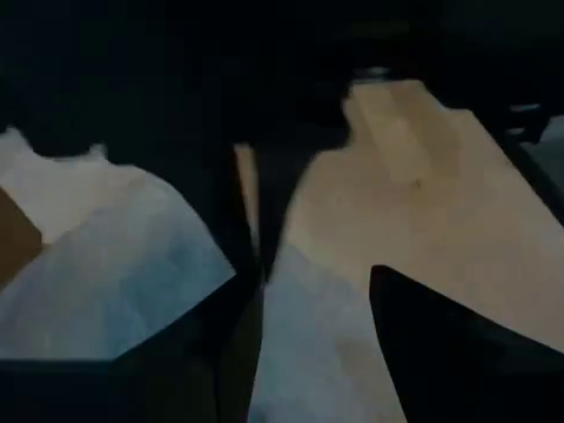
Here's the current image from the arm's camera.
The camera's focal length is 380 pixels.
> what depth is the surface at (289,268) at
The surface at (289,268) is at a depth of 31.3cm.
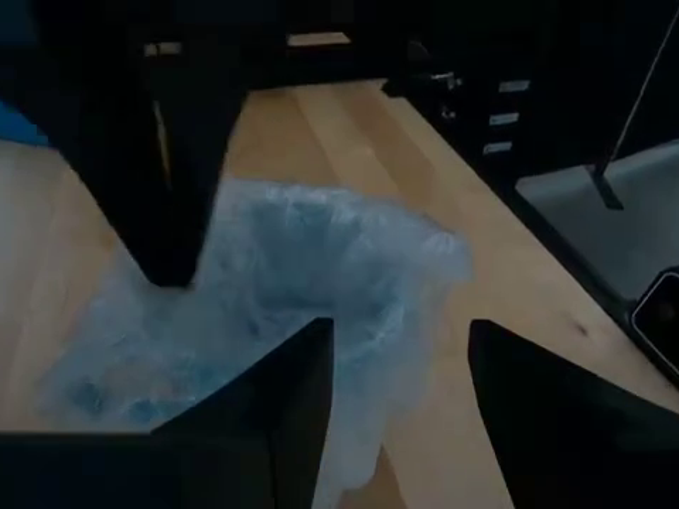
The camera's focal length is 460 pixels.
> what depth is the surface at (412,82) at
The surface at (412,82) is at a depth of 54.4cm.
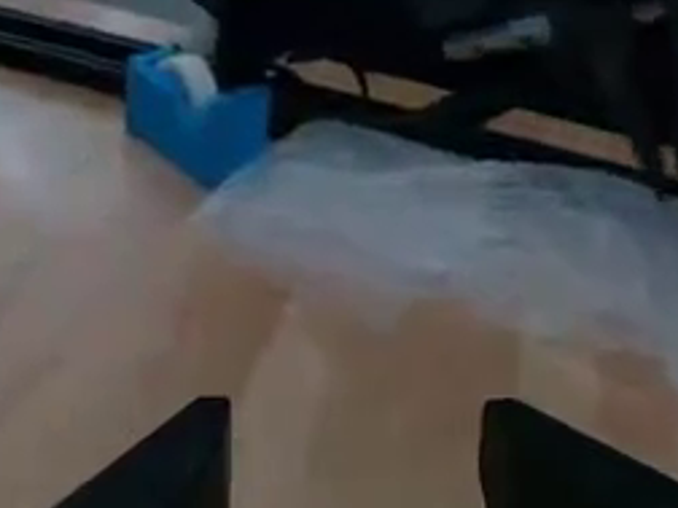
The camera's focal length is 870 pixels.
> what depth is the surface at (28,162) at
The surface at (28,162) is at a depth of 56.4cm.
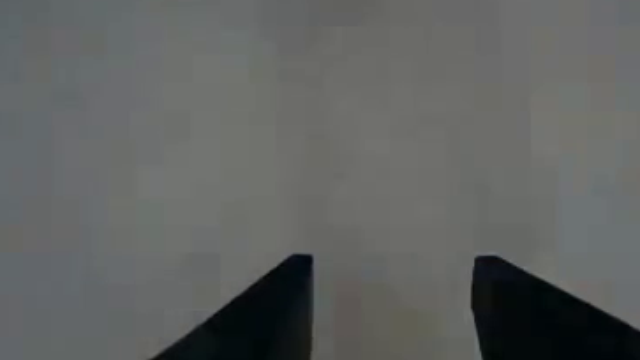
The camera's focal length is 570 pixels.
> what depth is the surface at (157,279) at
The surface at (157,279) is at a depth of 20.0cm.
